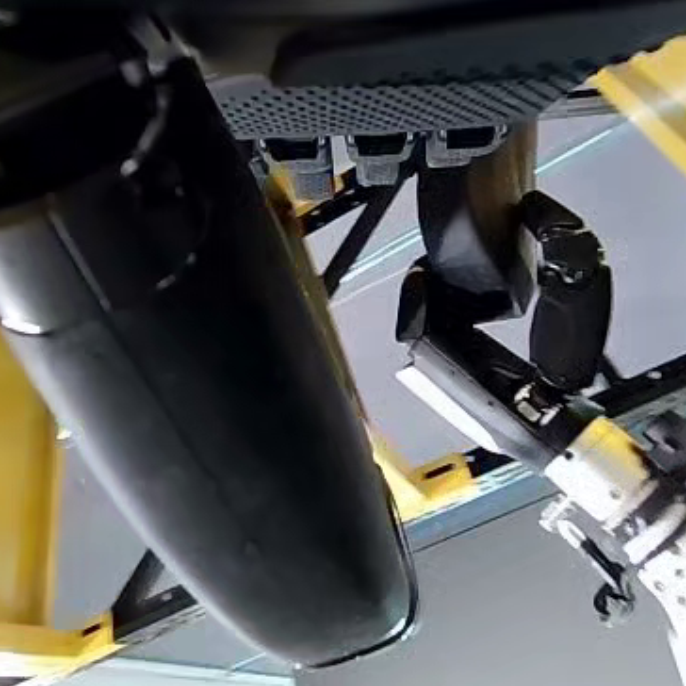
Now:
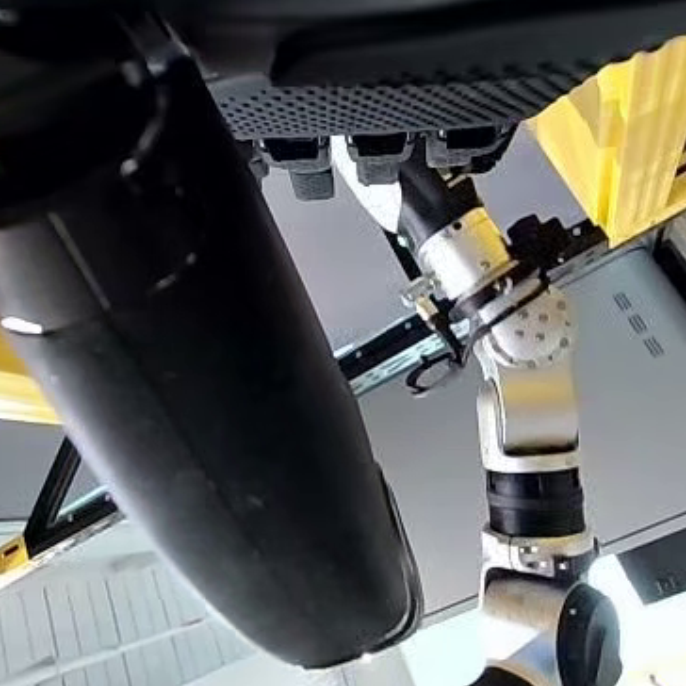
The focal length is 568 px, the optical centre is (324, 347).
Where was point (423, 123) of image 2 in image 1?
on the gripper
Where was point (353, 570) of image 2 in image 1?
on the gripper
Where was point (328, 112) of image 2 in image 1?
on the gripper
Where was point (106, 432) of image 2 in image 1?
on the gripper
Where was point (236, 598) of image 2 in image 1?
on the gripper
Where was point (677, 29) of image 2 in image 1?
on the gripper
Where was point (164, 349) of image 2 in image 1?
on the gripper
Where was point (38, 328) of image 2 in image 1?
on the gripper
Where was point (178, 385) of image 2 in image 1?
on the gripper
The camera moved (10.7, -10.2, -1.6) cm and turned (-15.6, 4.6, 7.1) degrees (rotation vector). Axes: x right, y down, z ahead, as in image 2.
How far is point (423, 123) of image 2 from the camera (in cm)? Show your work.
Match in image 1: it moves with the camera, so can't triangulate
Depth by eye ≈ 7.3 cm
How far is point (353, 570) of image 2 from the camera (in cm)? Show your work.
Match in image 1: it moves with the camera, so can't triangulate
Depth by eye ≈ 7.7 cm
